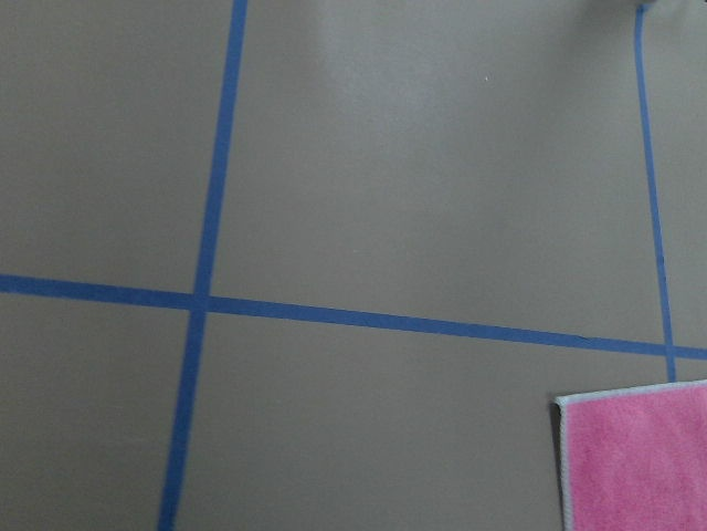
Between the point at (305, 309) and the point at (114, 441), how far is it (millimetres)? Just the number. 135
I want to know how far the point at (114, 441) is from the camera. I need it in millimetres. Just the number. 286
In terms of distance to the camera, which is greater: the point at (506, 410) or the point at (493, 47)? point at (493, 47)
Checking: how far is the point at (305, 309) from my camera right now (millimetres)? Just the number. 341
Please determine whether the point at (700, 24) is closer to the camera than the point at (431, 80). no
